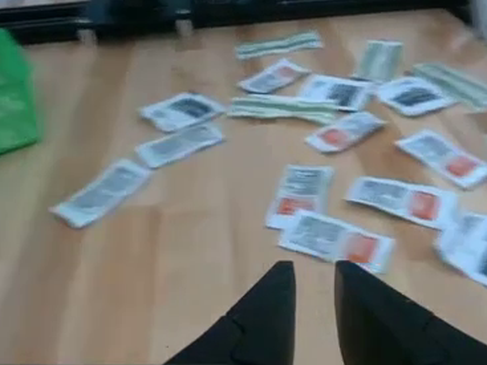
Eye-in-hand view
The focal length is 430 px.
Work out how long the white packet at <317, 235> is. Answer in cm. 6.1 cm.
